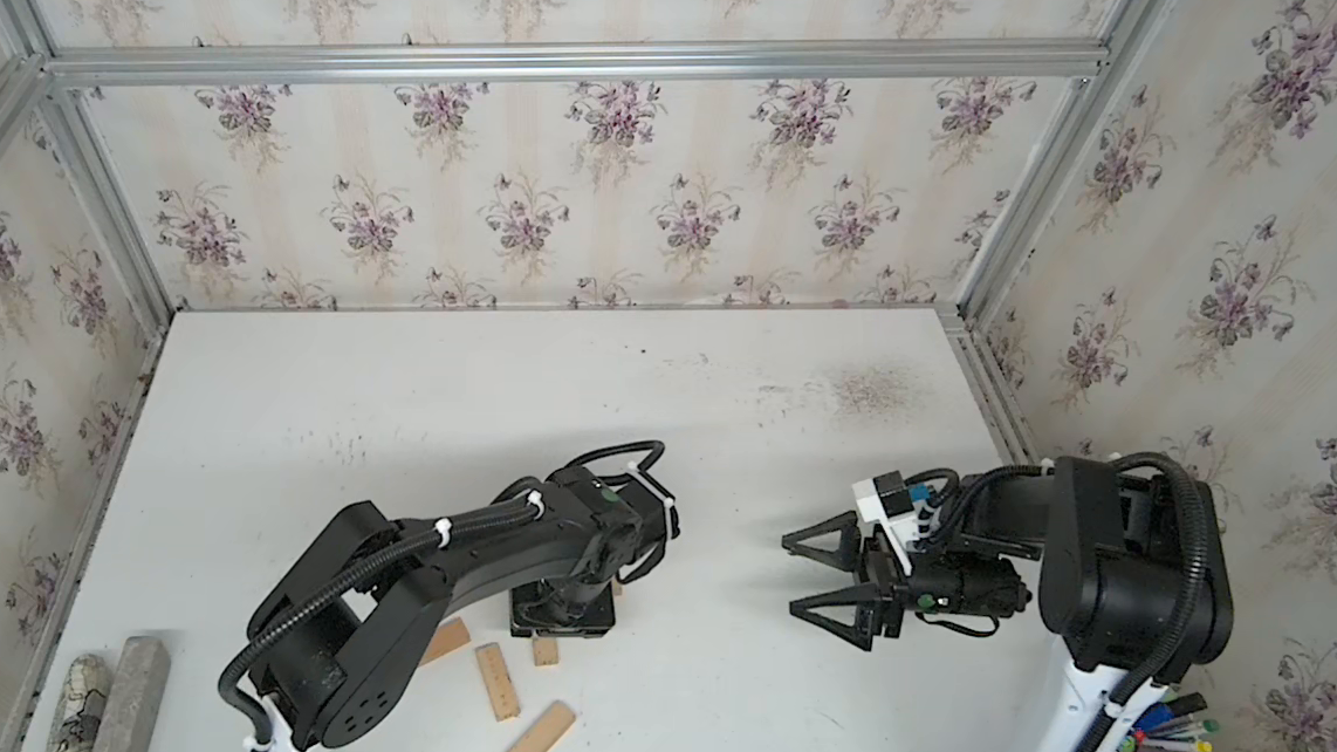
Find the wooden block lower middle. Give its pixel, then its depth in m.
(501, 696), 0.865 m
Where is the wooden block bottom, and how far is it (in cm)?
(529, 747), 83.9 cm
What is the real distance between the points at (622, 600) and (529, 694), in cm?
14.4
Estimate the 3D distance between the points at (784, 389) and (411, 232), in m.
0.548
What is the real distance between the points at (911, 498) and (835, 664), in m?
0.232
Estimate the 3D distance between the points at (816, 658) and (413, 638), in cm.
55.8
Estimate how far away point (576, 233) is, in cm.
118.9
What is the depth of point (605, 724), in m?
0.861
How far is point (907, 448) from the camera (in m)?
1.101
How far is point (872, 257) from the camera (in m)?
1.226
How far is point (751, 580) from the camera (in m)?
0.970
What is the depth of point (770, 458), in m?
1.085
